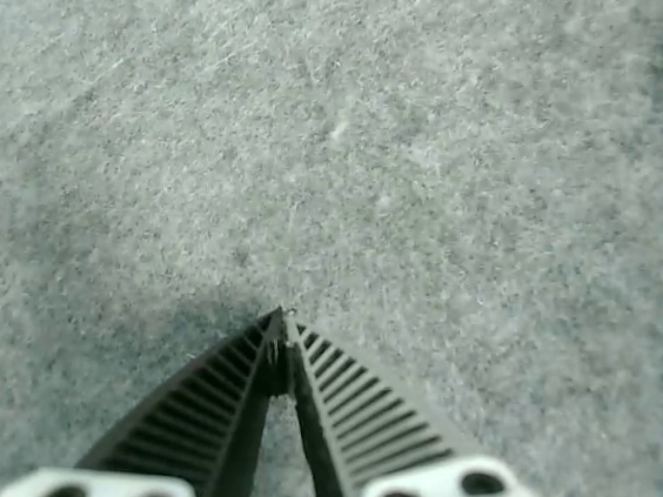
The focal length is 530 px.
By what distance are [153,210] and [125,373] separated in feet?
0.163

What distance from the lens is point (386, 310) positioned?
0.474 ft

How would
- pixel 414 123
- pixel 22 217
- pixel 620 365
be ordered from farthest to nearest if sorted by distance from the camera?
1. pixel 22 217
2. pixel 414 123
3. pixel 620 365

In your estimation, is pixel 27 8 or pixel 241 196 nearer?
pixel 241 196

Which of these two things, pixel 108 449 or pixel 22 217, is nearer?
pixel 108 449

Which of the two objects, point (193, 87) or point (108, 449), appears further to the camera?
point (193, 87)

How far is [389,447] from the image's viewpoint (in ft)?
0.274

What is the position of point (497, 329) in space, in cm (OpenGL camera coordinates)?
(4.3, -2.1, -13.8)

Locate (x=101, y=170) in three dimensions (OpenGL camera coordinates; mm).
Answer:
(-75, 25, -171)

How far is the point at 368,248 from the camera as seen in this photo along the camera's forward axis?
14.8 centimetres

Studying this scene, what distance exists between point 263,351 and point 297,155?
0.220 feet

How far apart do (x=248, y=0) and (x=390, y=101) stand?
6.1cm

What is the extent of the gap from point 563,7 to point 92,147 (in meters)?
0.150

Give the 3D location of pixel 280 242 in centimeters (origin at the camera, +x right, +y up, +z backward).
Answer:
(-1.5, 0.2, -15.4)

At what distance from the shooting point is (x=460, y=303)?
14.1 centimetres

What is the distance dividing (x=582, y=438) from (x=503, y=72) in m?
0.098

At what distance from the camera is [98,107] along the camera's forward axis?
0.578 feet

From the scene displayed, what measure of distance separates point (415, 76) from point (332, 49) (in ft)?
0.091

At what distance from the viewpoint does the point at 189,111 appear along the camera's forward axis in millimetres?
169

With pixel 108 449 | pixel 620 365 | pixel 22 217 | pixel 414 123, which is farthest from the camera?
pixel 22 217

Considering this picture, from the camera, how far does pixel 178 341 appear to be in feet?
0.509

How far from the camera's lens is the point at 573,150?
0.466 feet

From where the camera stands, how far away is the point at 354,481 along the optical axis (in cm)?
7.8
